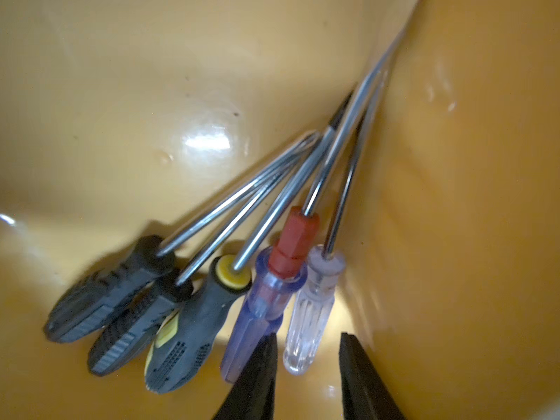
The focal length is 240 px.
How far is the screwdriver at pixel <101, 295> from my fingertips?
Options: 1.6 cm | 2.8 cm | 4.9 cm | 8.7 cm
8.7 cm

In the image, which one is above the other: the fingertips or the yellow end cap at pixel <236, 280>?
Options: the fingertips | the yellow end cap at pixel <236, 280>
the yellow end cap at pixel <236, 280>

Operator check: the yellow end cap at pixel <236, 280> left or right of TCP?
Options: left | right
left

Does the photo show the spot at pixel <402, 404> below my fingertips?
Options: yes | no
yes

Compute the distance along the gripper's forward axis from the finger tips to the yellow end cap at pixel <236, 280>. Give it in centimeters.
1.0 cm

